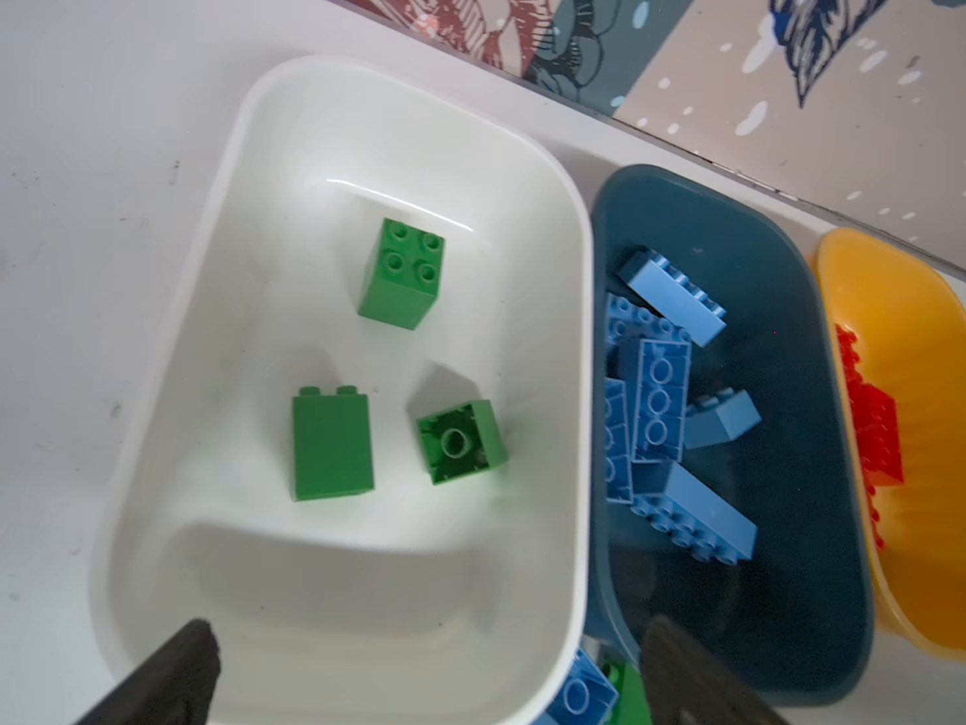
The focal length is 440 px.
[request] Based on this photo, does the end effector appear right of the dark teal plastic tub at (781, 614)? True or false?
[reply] False.
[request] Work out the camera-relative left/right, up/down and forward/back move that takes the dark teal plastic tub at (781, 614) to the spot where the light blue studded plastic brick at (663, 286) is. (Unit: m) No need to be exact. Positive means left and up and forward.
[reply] [+0.05, +0.18, +0.03]
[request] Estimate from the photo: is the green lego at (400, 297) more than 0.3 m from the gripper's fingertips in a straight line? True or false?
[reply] False.
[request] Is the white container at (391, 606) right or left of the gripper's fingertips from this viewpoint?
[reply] left
